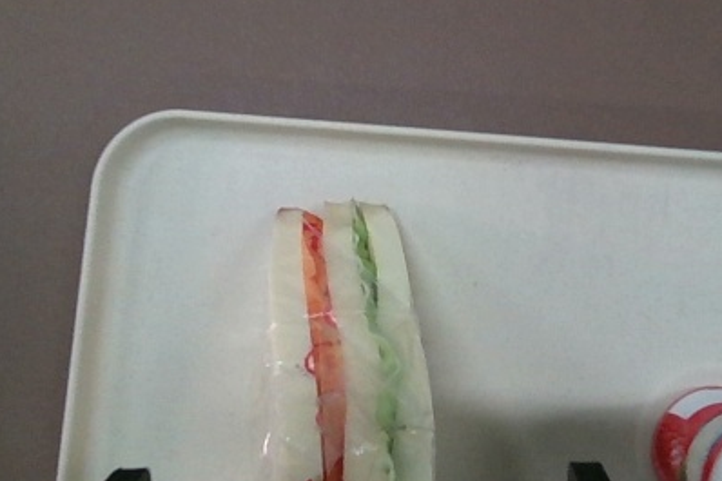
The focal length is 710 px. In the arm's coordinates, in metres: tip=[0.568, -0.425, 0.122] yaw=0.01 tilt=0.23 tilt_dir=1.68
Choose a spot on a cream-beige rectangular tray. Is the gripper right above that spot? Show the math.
Cream-beige rectangular tray: pixel (594, 280)
Going straight down, the gripper lands at: (367, 411)
Error right in the picture ≈ 0.086 m
Error up in the picture ≈ 0.032 m
Picture right, in the arm's axes = (cos(yaw), sin(yaw)) = (cos(0.01), sin(0.01)) = (1.000, 0.010)
Picture up, in the arm's axes = (-sin(yaw), cos(yaw)) = (-0.010, 1.000)
Move = error right × picture right + error up × picture up = 0.086 × (1.000, 0.010) + 0.032 × (-0.010, 1.000) = (0.086, 0.033) m
Target = tip + move = (0.568, -0.425) + (0.086, 0.033) = (0.654, -0.392) m
Length of the move = √(0.086² + 0.033²) = 0.092 m
Lined up (within 0.02 m)? 0.092 ≥ 0.02, so no
